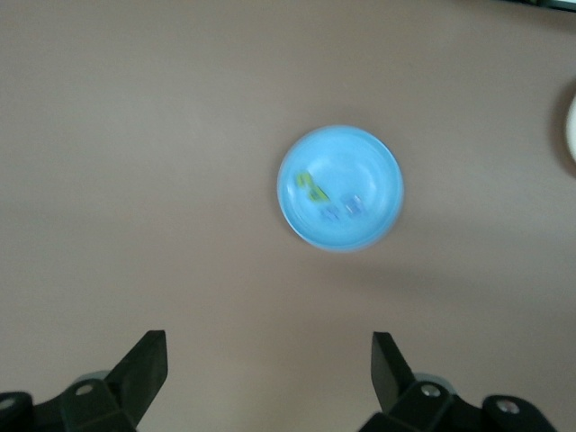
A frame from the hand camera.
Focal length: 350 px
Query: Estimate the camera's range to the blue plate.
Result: Around 0.588 metres.
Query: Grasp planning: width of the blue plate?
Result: Around 0.209 metres.
